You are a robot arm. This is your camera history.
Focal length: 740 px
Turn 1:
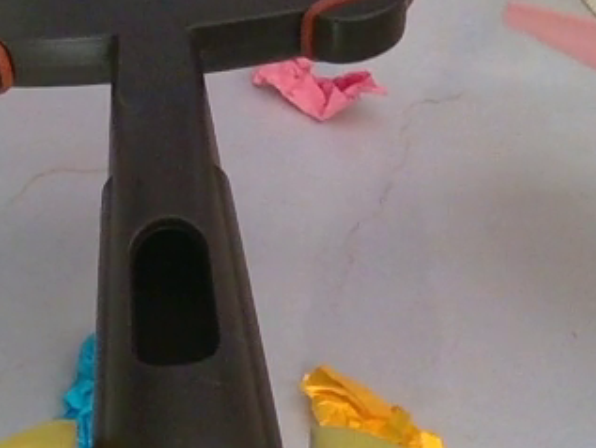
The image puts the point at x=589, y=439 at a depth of 34.5 cm.
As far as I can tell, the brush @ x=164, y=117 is 13.6 cm from the camera.
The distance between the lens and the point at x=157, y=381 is 9.1 cm.
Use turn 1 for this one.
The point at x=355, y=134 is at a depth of 44.0 cm.
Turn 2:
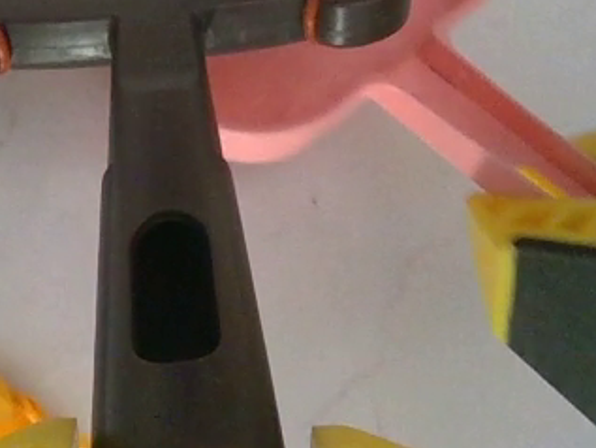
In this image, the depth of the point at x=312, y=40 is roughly 17.5 cm.
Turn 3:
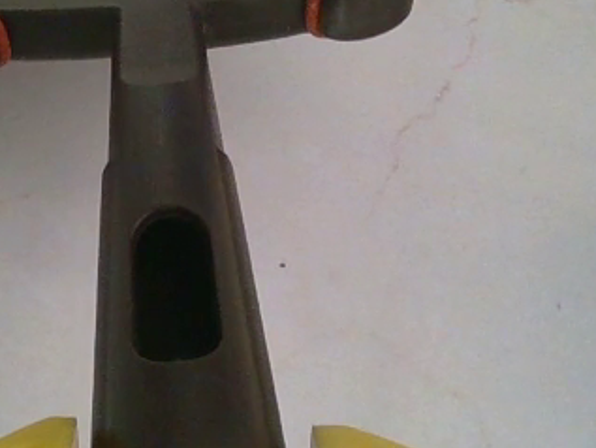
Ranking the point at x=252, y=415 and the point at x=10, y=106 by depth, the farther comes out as the point at x=10, y=106.
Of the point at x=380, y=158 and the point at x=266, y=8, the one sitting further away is the point at x=380, y=158.
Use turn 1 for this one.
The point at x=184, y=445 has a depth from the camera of 8.4 cm.
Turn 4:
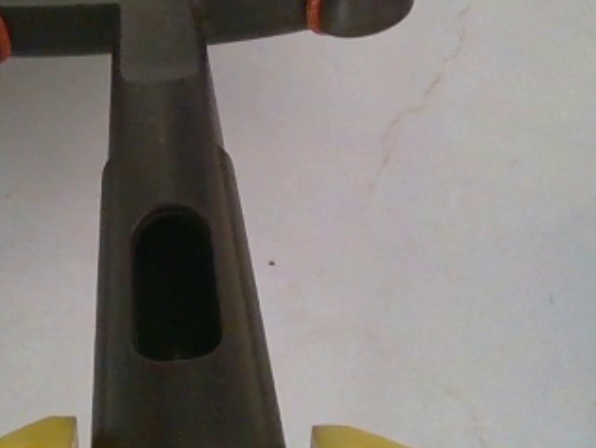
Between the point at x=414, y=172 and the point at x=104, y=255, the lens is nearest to the point at x=104, y=255.
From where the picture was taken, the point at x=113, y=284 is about 10.2 cm away.
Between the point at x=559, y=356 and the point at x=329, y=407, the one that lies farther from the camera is the point at x=559, y=356.
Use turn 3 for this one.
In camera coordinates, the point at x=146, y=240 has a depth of 10.9 cm.
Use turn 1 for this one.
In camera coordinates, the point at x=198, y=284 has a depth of 10.7 cm.
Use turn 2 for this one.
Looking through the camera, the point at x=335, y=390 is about 28.3 cm away.
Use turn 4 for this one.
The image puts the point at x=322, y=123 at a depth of 29.8 cm.
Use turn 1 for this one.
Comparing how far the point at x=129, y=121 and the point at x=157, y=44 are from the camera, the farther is the point at x=157, y=44.
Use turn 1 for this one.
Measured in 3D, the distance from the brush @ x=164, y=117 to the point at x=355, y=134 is 31.1 cm.
